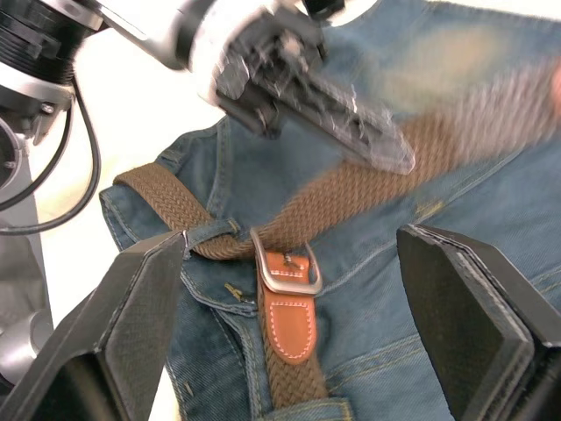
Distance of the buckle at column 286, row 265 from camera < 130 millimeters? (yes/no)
no
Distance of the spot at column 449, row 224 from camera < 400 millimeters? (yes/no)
yes
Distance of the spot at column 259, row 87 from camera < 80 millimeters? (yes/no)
no
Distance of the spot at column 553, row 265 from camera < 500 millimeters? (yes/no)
yes
